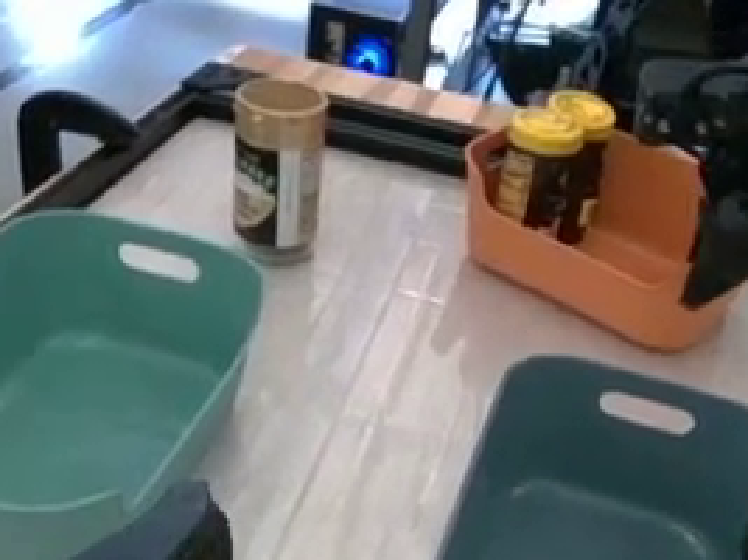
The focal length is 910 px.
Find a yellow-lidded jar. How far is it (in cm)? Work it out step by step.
Location: (544, 130)
Opposite edges: (519, 220), (553, 113)
Size in the image = √((553 - 519)² + (220 - 113)²) = 112 px
Real size ≈ 7.7 cm
Distance = focal length · real size / size in the image = 910 · 7.7 / 112 = 62.6 cm
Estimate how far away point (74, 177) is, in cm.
67.0
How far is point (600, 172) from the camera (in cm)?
66.9
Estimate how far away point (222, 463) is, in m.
0.48
